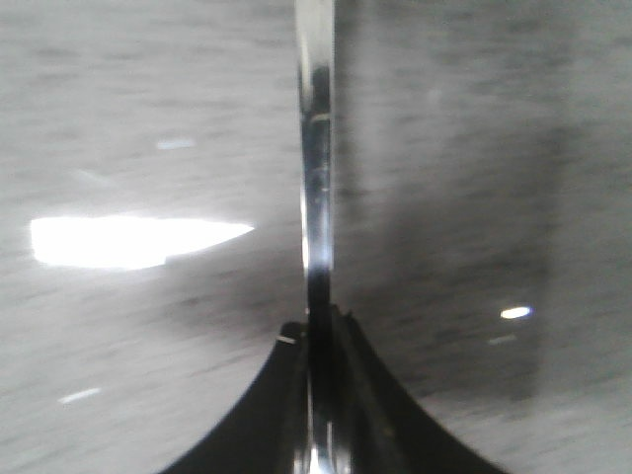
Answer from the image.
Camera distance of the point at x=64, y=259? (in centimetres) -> 13.9 centimetres from the camera.
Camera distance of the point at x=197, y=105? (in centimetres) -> 12.8 centimetres from the camera.
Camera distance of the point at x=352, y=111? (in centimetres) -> 12.7 centimetres from the camera.
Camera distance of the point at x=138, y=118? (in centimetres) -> 12.9 centimetres from the camera.
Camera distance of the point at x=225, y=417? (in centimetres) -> 7.6 centimetres from the camera.
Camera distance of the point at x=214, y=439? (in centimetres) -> 6.9 centimetres from the camera.
